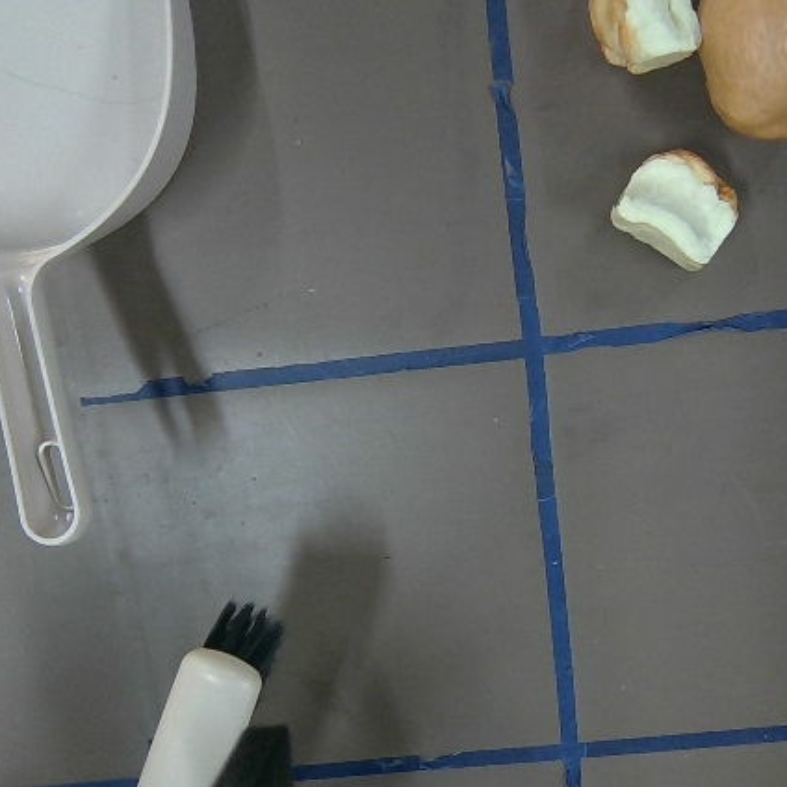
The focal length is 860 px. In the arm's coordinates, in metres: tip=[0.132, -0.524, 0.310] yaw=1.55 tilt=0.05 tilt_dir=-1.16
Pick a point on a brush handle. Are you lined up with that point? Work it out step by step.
Brush handle: at (216, 685)
Where the gripper would land: (530, 461)
Error right in the picture ≈ -0.149 m
Error up in the picture ≈ -0.088 m
Picture right, in the arm's axes = (cos(yaw), sin(yaw)) = (cos(1.55), sin(1.55)) = (0.021, 1.000)
Picture up, in the arm's axes = (-sin(yaw), cos(yaw)) = (-1.000, 0.021)
Move = error right * picture right + error up * picture up = -0.149 * (0.021, 1.000) + (-0.088) * (-1.000, 0.021) = (0.085, -0.151) m
Target = tip + move = (0.132, -0.524) + (0.085, -0.151) = (0.217, -0.675) m
Distance to move = sqrt(0.085^2 + (-0.151)^2) = 0.173 m
Lined up (within 0.02 m)? 0.173 >= 0.02, so no
